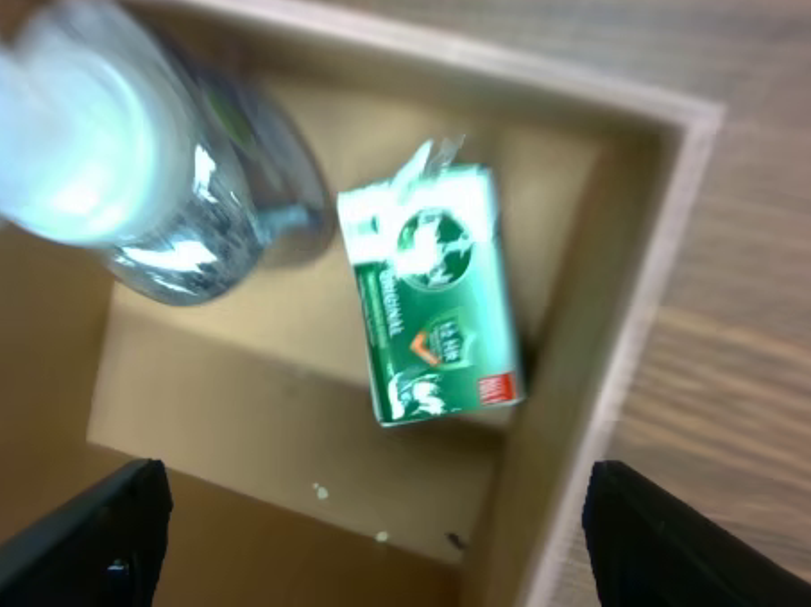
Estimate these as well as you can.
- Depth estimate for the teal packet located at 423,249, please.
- 8.2 in
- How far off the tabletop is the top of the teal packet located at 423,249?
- 1.2 in
